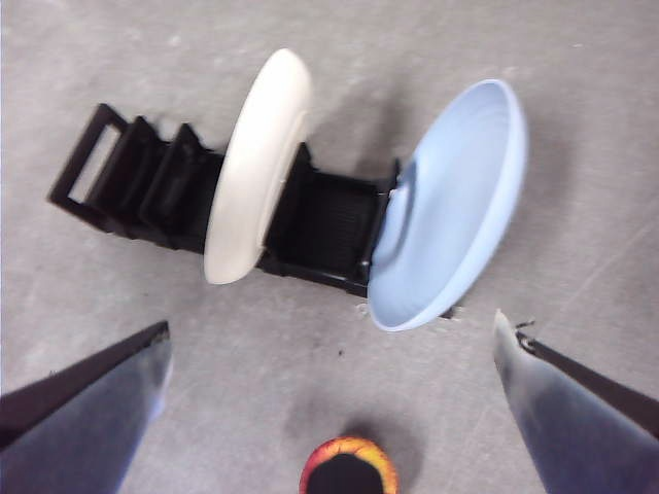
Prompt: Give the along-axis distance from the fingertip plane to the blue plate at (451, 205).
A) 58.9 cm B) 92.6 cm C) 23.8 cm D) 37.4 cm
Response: C)

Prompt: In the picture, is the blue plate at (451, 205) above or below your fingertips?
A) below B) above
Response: B)

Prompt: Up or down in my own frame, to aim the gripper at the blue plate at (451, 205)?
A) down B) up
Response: A)

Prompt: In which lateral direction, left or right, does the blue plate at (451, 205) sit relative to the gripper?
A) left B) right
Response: B)

